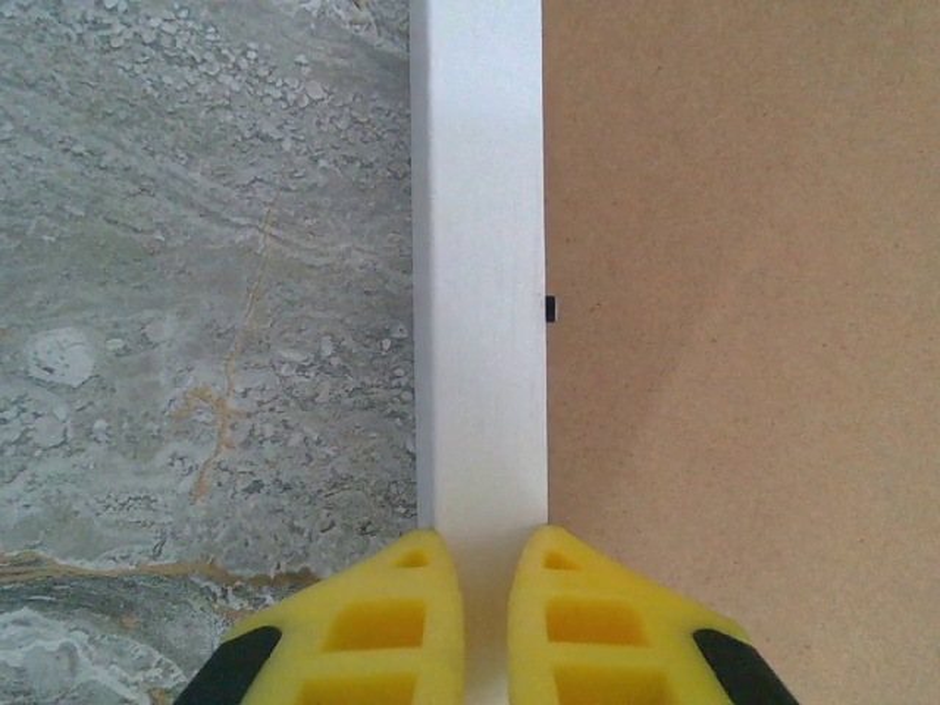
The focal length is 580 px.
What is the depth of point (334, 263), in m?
0.108
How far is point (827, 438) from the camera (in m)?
0.132
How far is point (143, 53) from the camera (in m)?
0.100
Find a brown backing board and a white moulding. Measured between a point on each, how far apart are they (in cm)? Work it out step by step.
Brown backing board: at (742, 162), depth ≈ 12.5 cm
White moulding: at (475, 50), depth ≈ 8.7 cm
Offset across the image ≈ 5.9 cm
Depth offset = 12.5 - 8.7 = 3.8 cm
Total distance = √(offset across the image² + depth offset²) = √(5.9² + 3.8²) = 7.0 cm
